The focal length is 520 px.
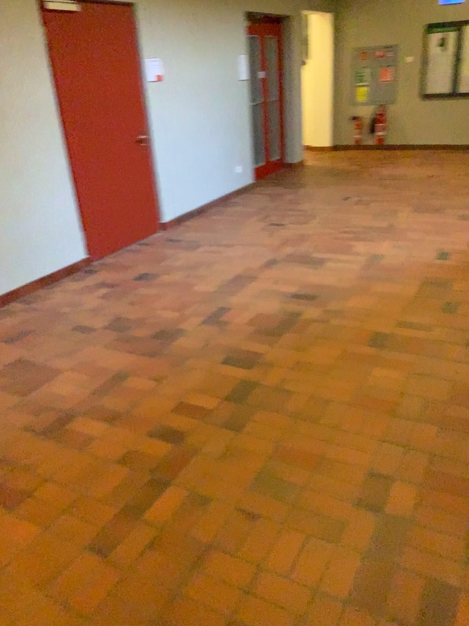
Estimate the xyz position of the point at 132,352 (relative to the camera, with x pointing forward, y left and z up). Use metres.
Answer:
(3.22, 0.63, -0.28)

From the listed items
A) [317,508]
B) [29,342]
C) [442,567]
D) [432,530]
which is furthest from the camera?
[29,342]

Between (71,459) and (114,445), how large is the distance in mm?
201

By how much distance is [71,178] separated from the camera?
4.57 meters

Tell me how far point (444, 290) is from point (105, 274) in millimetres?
2756

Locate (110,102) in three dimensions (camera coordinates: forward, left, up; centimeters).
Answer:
(481, 114, 188)

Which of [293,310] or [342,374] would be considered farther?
[293,310]

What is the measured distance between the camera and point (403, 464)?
217cm

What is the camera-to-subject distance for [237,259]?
464 cm

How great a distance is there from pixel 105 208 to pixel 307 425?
10.9 feet

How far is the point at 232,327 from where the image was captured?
343cm

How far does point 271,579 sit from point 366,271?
9.47 ft

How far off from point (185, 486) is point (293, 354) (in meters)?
1.17

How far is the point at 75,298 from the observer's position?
4.07 metres

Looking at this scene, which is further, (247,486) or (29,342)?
(29,342)

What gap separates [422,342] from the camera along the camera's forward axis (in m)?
3.09

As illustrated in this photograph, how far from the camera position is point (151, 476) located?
220 centimetres

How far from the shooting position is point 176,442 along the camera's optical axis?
2.40m

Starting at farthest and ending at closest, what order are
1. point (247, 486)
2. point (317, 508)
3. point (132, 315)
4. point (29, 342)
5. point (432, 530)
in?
point (132, 315), point (29, 342), point (247, 486), point (317, 508), point (432, 530)

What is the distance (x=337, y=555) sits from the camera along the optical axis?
1.79m

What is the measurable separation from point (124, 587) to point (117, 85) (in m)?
4.36

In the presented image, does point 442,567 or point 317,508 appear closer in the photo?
point 442,567

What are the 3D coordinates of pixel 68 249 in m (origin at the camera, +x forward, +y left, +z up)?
(4.66, 1.48, 0.51)
